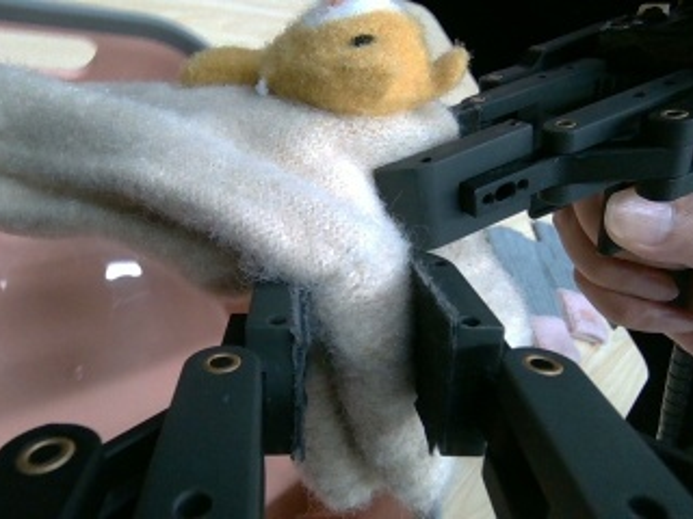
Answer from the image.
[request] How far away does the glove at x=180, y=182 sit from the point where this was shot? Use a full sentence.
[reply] The glove at x=180, y=182 is at a depth of 3.4 inches.
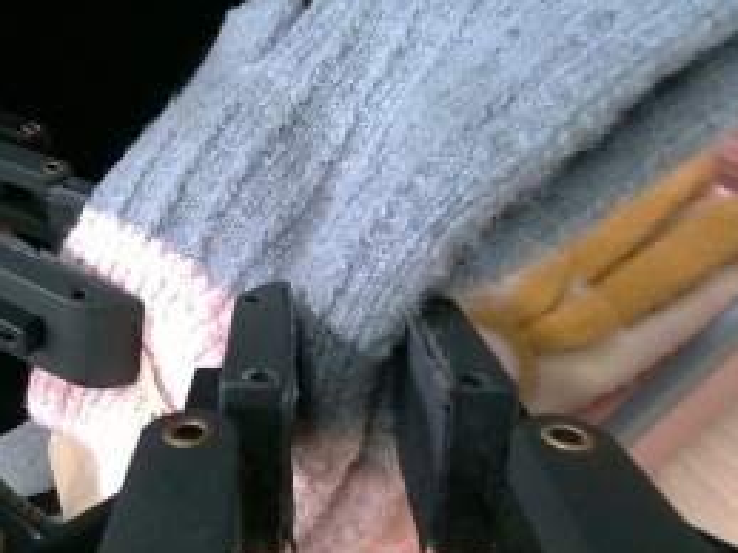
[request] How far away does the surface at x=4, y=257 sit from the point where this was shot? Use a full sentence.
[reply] The surface at x=4, y=257 is at a depth of 4.6 inches.
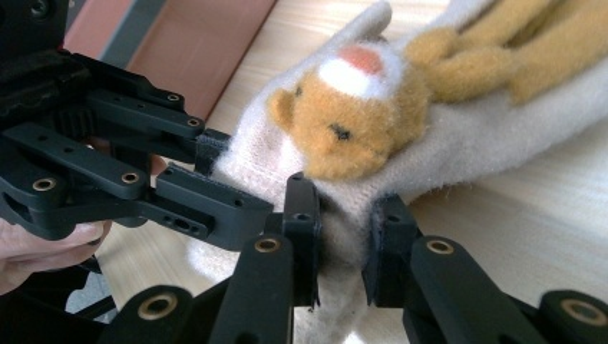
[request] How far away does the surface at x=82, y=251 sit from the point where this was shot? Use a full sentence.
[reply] The surface at x=82, y=251 is at a depth of 6.3 inches.
